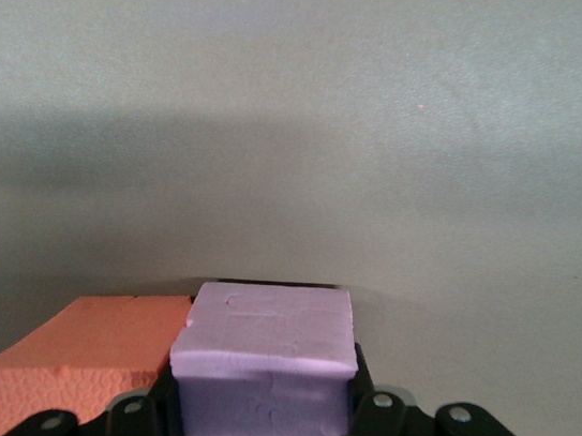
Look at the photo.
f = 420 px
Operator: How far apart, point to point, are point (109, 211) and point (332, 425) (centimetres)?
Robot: 12.8 cm
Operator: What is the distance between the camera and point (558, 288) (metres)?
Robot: 0.189 m
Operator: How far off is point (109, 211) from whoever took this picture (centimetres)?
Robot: 18.4 cm
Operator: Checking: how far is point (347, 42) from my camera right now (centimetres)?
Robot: 16.8 cm
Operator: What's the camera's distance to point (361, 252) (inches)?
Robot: 7.4 in
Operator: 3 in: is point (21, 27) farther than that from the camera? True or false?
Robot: True
